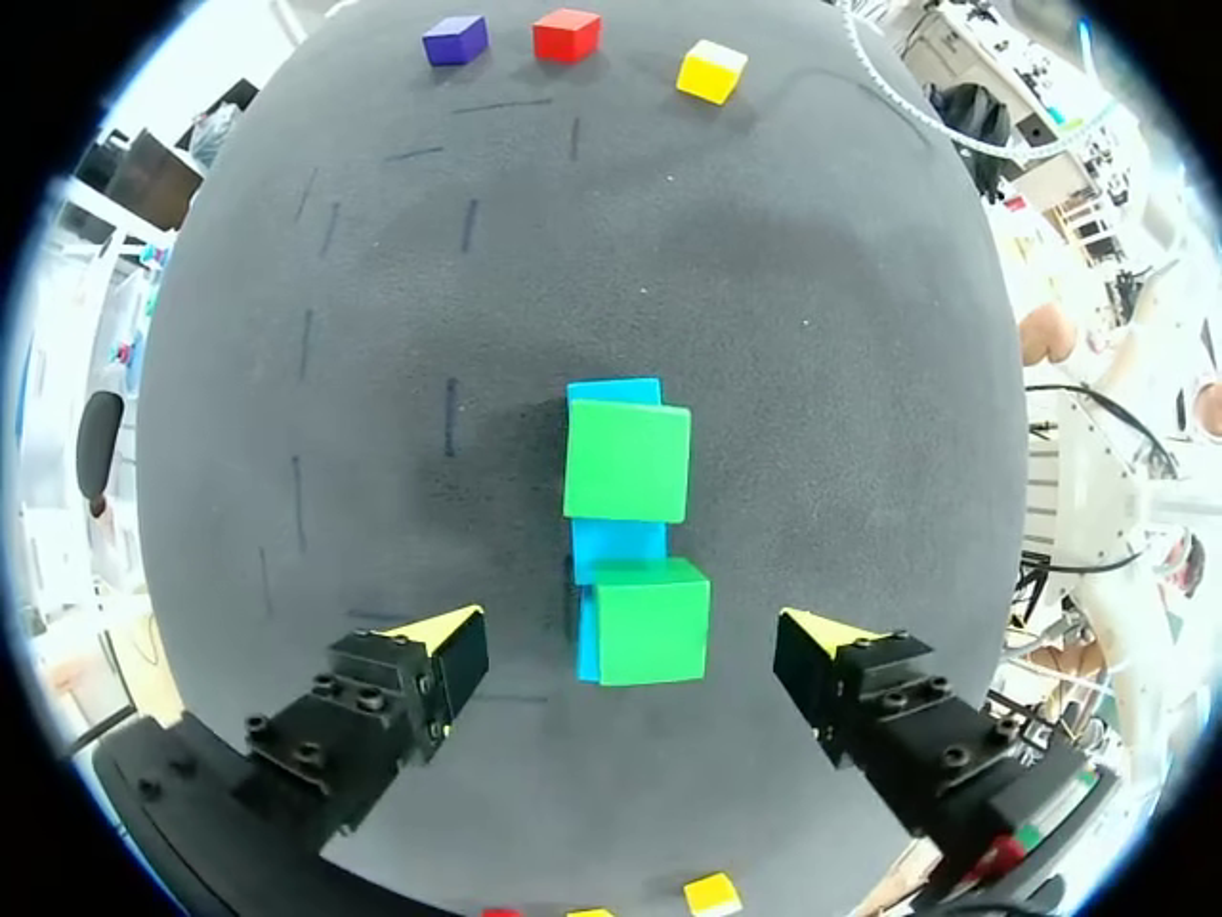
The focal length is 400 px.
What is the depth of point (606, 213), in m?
0.16
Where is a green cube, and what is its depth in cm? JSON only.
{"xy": [625, 469], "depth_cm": 9.9}
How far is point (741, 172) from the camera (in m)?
0.16
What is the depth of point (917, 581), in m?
0.18
